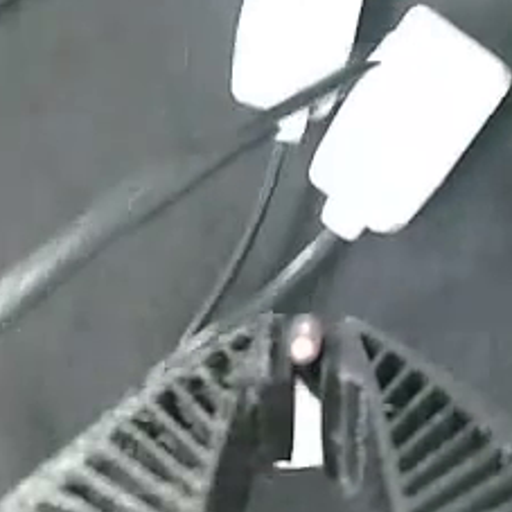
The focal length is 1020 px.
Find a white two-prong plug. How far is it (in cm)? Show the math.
Pixel: (404, 122)
Opposite edges: (348, 95), (452, 171)
Apparent size = sqrt((452 - 348)**2 + (171 - 95)**2) = 129 px
Actual size ~ 3.3 cm
Depth = focal length * actual size / apparent size = 1020 * 3.3 / 129 = 26.1 cm
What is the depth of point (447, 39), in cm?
24.0
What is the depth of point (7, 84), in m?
0.304
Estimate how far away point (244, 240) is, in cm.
28.6
